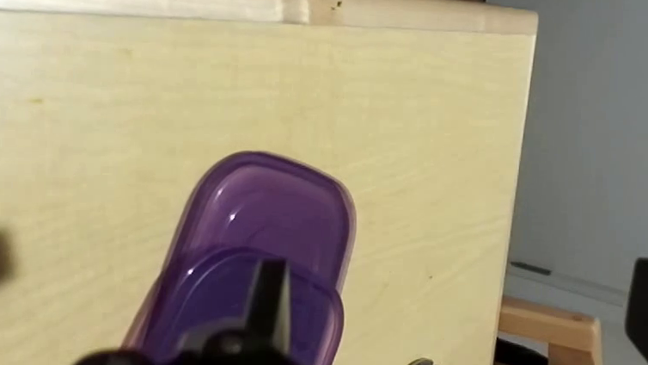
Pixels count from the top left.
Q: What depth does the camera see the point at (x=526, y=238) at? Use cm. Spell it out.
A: two hundred twenty-one centimetres
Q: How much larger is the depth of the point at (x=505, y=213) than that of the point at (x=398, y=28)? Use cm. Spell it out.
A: twenty-three centimetres
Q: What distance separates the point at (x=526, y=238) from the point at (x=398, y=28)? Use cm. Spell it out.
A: one hundred eighty-nine centimetres
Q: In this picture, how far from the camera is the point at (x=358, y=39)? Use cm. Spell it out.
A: forty-four centimetres
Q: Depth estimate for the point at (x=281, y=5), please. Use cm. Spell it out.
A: thirty-seven centimetres
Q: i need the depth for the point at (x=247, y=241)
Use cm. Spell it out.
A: thirty-eight centimetres
